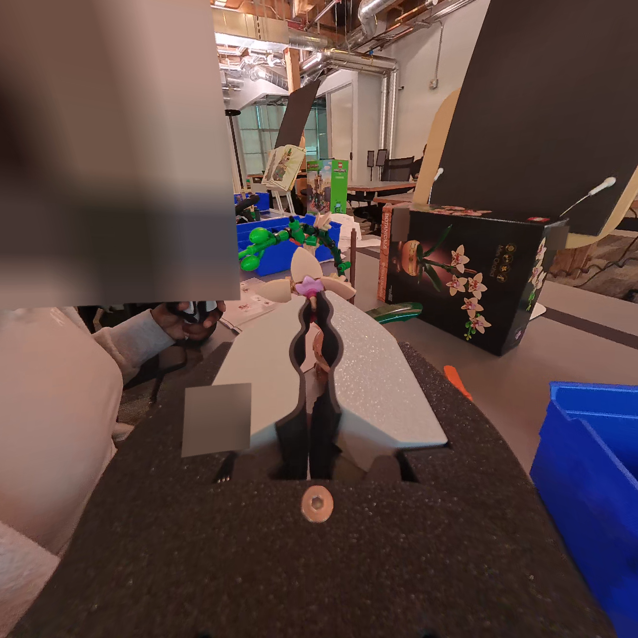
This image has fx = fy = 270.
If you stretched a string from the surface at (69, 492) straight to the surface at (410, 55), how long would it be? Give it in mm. About 6886 millimeters.
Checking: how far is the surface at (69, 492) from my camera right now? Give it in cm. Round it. That's 22 centimeters.
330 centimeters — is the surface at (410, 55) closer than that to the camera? no
